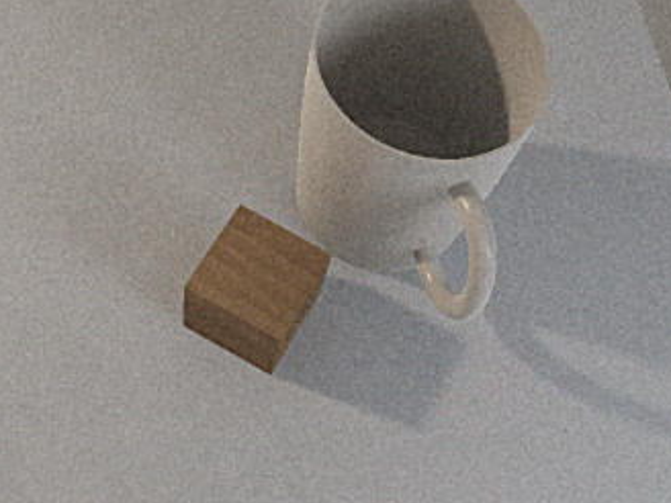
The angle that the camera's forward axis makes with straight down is 26 degrees.
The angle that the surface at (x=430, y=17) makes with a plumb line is 2 degrees.
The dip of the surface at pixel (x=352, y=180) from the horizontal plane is 88 degrees.
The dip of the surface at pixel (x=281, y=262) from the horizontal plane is 0 degrees.
